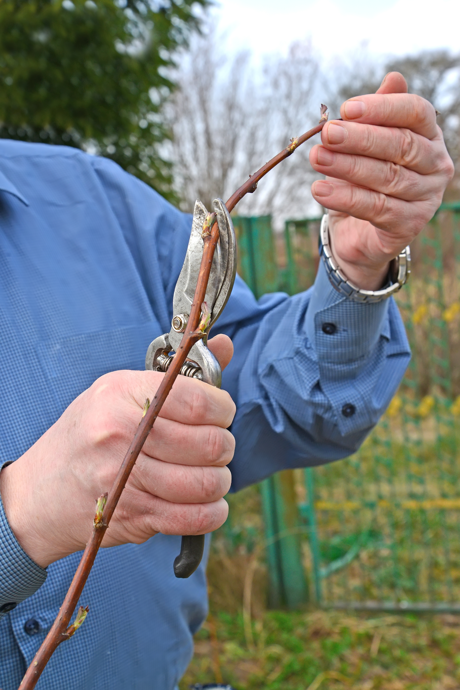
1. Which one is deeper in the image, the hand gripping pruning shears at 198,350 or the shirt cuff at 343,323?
The shirt cuff.
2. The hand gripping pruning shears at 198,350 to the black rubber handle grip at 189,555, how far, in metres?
Approx. 0.105 metres.
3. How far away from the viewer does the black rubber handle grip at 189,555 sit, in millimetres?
Approx. 428 millimetres.
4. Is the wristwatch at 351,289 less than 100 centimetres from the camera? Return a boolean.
True
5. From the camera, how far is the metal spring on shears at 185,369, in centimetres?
Approx. 42.8 centimetres.
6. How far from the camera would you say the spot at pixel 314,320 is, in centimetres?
Approx. 58.5 centimetres.
